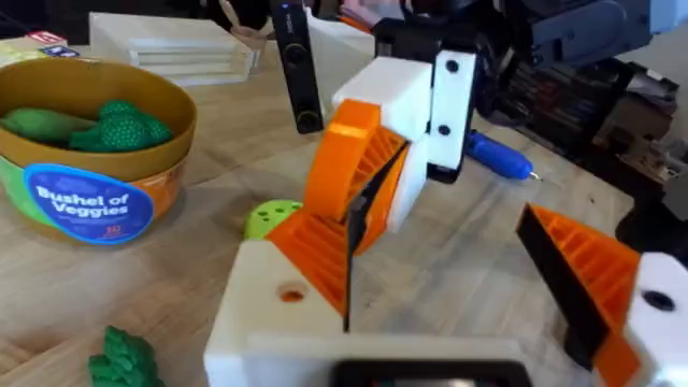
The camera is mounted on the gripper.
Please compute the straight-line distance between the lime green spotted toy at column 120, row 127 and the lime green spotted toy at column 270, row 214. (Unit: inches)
6 inches.
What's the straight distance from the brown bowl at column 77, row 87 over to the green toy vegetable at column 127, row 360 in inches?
9 inches.
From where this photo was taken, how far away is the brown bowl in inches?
13 inches.
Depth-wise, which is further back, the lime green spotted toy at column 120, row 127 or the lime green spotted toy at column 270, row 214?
The lime green spotted toy at column 270, row 214.
